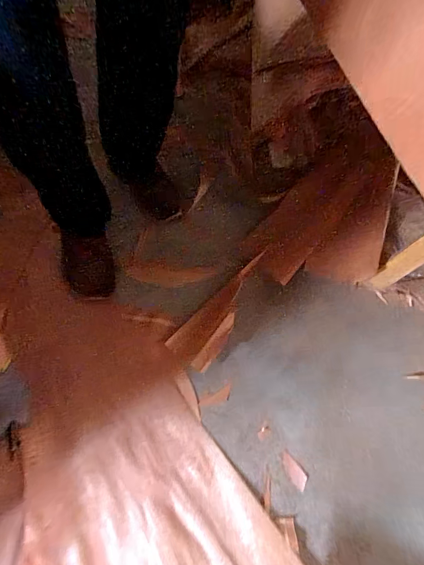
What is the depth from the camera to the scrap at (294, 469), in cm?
54.0
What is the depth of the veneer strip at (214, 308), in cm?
64.7
